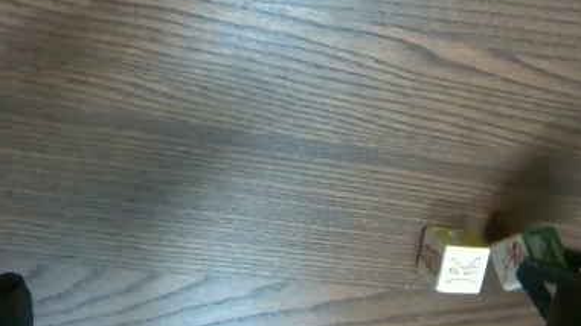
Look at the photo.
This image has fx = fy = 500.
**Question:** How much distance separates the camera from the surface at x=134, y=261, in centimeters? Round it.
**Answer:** about 29cm

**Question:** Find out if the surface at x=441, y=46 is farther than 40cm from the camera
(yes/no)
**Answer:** no

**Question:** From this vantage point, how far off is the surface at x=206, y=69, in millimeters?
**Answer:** about 267mm

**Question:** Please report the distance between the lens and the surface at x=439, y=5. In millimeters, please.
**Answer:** about 285mm

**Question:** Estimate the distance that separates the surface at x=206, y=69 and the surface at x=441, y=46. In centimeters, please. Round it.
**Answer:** about 14cm

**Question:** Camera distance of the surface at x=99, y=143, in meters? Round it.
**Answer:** about 0.27m

